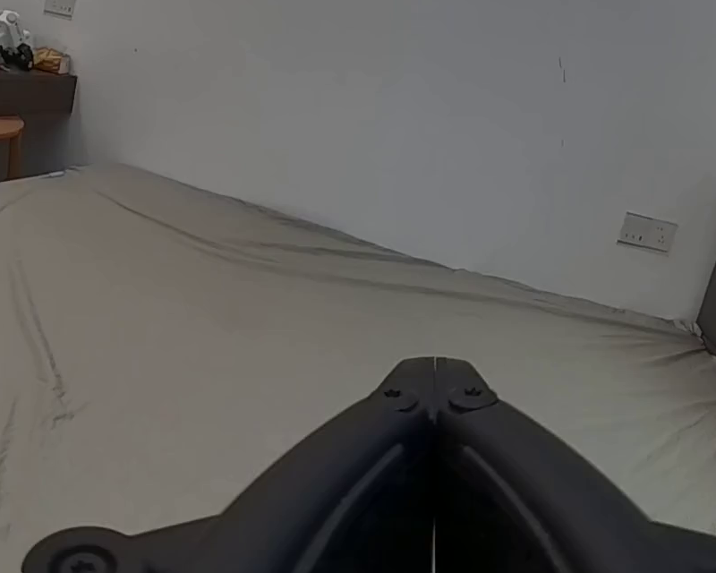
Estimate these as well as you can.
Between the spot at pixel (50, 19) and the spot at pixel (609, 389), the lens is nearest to the spot at pixel (609, 389).
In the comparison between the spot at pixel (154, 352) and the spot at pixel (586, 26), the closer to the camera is the spot at pixel (154, 352).
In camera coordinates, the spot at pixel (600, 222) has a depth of 137 centimeters.
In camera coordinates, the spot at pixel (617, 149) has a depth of 128 centimeters.
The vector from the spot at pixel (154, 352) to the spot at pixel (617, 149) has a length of 127 centimeters.
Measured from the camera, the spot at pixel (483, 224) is 145 centimeters away.
